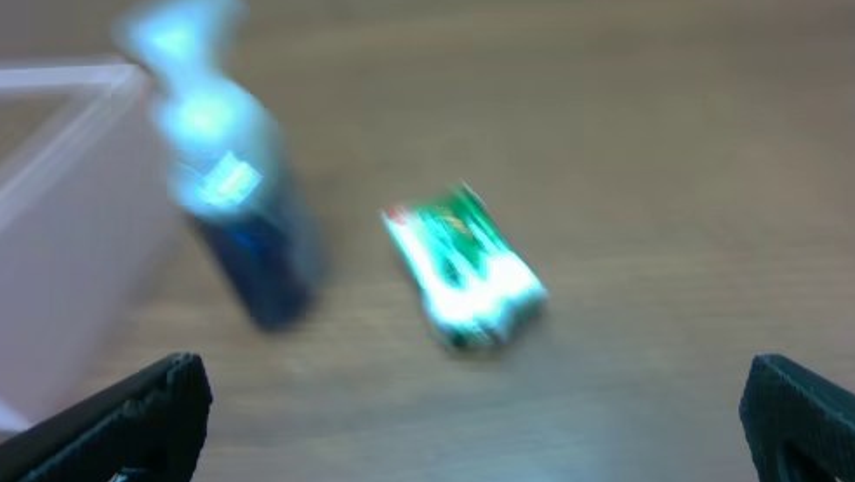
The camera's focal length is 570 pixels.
gripper opening for the green packet at pixel 482,289 - 0.051 m.
